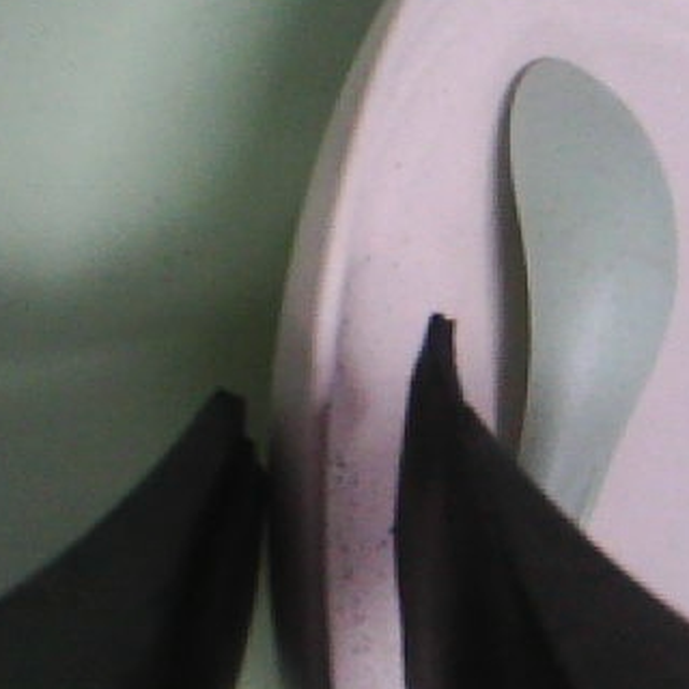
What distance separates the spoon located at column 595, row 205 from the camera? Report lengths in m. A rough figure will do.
Close to 0.18 m.
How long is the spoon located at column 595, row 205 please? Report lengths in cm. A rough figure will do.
I'd say 7 cm.
